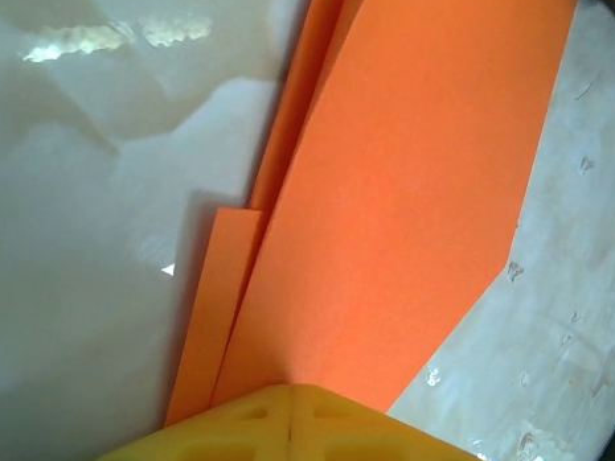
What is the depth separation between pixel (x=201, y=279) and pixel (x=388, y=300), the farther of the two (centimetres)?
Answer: 3.6 centimetres
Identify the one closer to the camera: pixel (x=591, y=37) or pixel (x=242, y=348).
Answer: Pixel (x=242, y=348)
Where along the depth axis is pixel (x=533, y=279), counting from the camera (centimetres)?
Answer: 17.2 centimetres
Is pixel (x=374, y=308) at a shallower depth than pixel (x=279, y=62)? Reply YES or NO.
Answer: NO
